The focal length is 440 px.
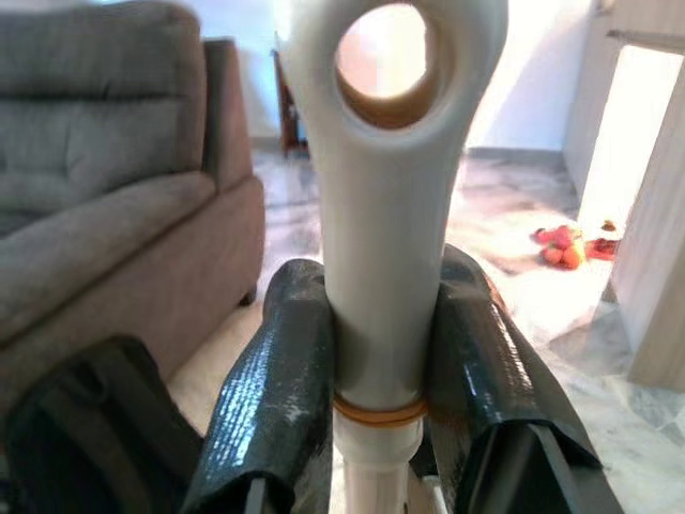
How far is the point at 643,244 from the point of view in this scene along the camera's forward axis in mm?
1181

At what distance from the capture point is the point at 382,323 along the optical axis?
7.7 cm

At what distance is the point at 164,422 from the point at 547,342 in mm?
1058

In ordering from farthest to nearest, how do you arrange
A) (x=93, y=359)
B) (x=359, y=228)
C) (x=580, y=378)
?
(x=580, y=378), (x=93, y=359), (x=359, y=228)

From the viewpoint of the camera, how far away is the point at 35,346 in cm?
77.9

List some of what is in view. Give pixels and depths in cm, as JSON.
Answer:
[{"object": "pale dustpan handle", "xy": [386, 213], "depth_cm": 6.7}]

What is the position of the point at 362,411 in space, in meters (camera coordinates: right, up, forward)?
(0.003, -0.032, 0.089)

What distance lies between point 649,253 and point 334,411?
4.269ft

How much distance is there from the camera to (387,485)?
0.374 ft

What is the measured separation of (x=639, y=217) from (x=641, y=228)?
0.160 ft

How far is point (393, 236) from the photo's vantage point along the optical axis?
0.225ft

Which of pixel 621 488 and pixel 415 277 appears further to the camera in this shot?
pixel 621 488

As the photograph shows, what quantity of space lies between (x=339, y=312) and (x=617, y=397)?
4.220 feet

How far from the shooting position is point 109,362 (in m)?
0.829

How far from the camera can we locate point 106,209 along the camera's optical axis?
90.5 cm

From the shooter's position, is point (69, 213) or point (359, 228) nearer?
point (359, 228)

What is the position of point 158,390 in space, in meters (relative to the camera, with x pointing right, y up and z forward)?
(-0.378, -0.272, 0.878)

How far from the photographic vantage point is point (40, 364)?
2.559 feet
